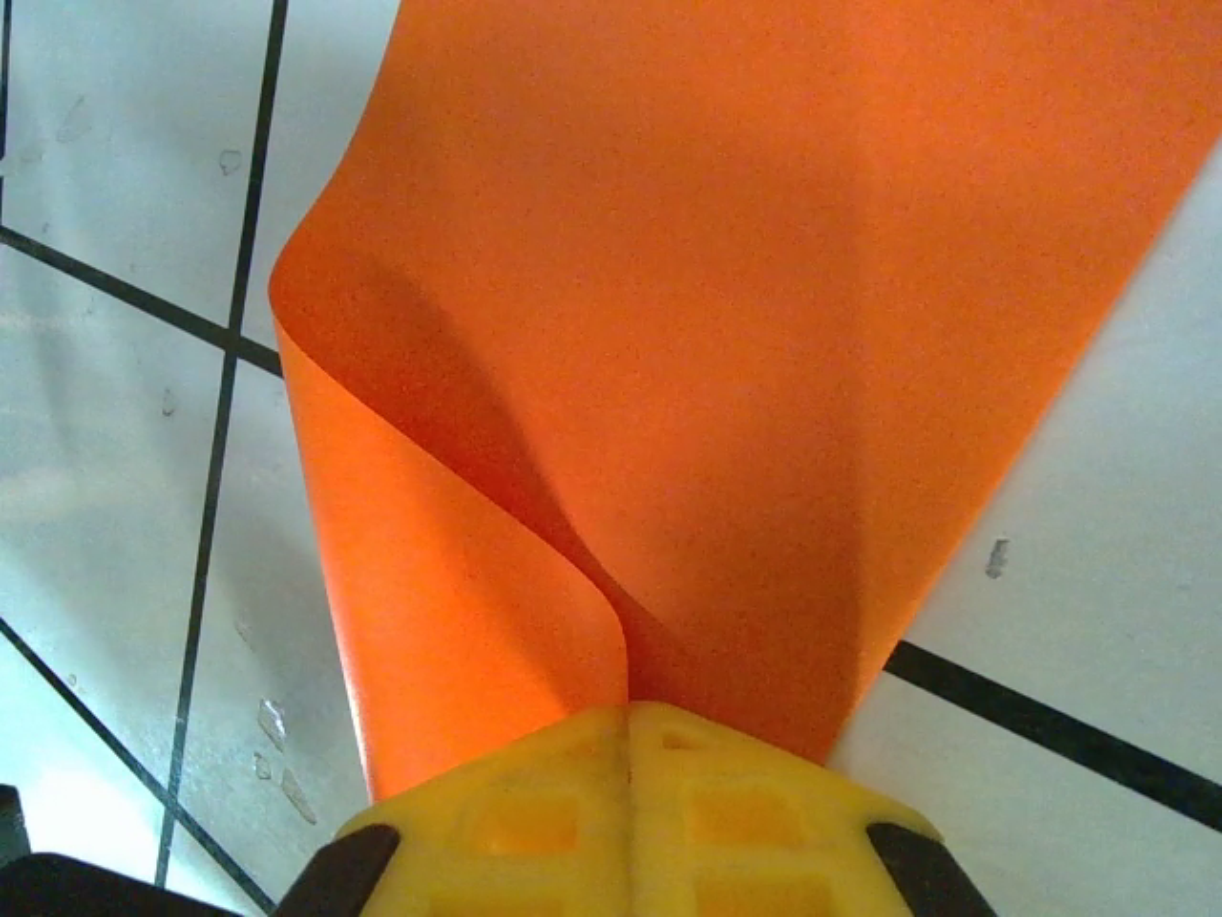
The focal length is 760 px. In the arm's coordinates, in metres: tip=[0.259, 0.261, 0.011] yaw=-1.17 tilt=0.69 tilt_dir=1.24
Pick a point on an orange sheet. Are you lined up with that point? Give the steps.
Orange sheet: pixel (684, 310)
Spot straight below the gripper: (637, 738)
Error right in the picture ~ 0.009 m
Error up in the picture ~ 0.052 m
Picture right, in the arm's axes = (cos(yaw), sin(yaw)) = (cos(-1.17), sin(-1.17)) = (0.390, -0.921)
Picture up, in the arm's axes = (-sin(yaw), cos(yaw)) = (0.921, 0.390)
Move = error right * picture right + error up * picture up = 0.009 * (0.390, -0.921) + 0.052 * (0.921, 0.390) = (0.051, 0.012) m
Target = tip + move = (0.259, 0.261) + (0.051, 0.012) = (0.310, 0.273) m
Distance to move = sqrt(0.051**2 + 0.012**2) = 0.052 m
Lined up (within 0.02 m)? 0.052 >= 0.02, so no
